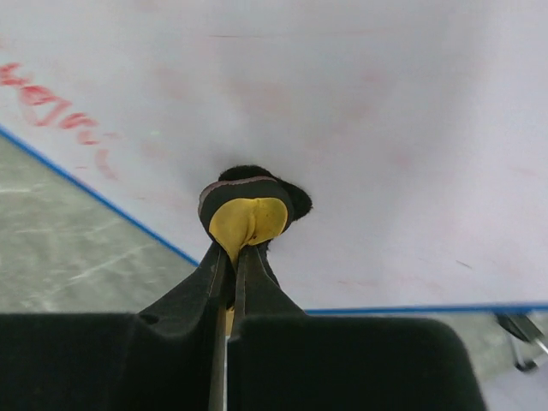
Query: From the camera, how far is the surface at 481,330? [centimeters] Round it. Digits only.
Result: 38
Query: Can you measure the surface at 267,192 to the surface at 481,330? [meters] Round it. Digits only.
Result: 0.35
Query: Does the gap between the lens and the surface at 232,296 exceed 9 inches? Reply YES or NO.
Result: NO
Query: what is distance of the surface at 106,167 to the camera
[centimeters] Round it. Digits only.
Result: 17
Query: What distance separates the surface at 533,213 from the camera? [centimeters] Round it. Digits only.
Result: 13
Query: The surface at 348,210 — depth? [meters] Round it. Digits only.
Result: 0.15
